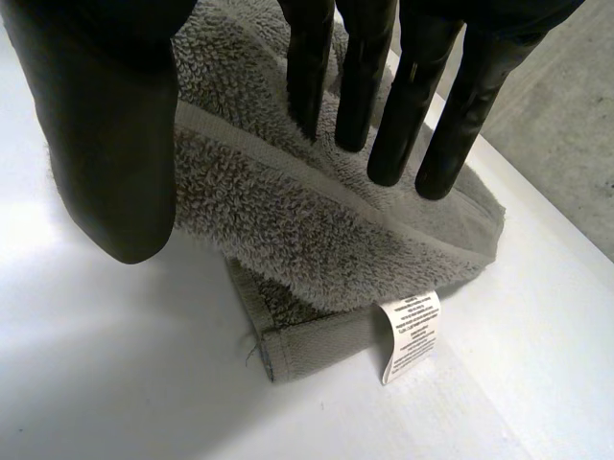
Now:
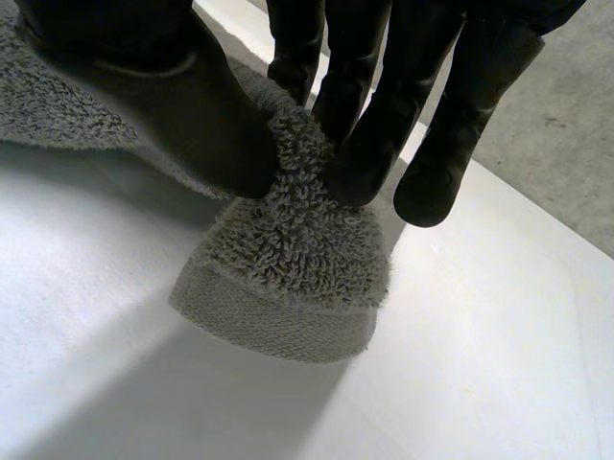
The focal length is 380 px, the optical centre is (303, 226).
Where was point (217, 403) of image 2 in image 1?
out of view
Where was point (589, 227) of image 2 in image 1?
out of view
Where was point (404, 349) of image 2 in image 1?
out of view
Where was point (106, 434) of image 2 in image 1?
out of view
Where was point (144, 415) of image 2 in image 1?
out of view
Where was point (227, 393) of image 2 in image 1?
out of view
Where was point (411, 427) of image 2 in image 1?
out of view
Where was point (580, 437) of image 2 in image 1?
out of view
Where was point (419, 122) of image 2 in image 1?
[589, 241]
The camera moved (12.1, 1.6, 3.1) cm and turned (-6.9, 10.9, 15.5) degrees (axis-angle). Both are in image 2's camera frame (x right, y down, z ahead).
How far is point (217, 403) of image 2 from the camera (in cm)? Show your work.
Match in image 1: out of view, so can't triangulate
Estimated depth: about 14.9 cm
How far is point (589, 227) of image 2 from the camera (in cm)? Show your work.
Match in image 1: out of view, so can't triangulate
Estimated depth: about 57.6 cm
